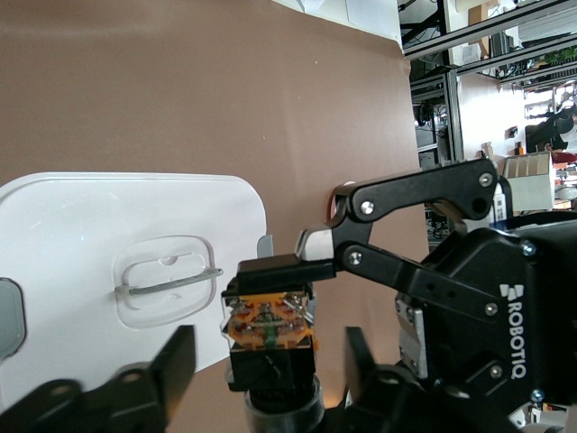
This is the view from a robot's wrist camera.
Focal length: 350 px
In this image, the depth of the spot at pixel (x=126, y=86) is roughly 51.3 centimeters.
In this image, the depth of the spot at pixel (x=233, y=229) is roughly 46.4 centimeters.
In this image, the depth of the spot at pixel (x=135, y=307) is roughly 36.3 centimeters.
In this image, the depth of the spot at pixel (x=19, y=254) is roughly 28.9 centimeters.
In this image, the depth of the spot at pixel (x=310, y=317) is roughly 12.7 centimeters.
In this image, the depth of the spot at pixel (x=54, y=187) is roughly 31.1 centimeters.
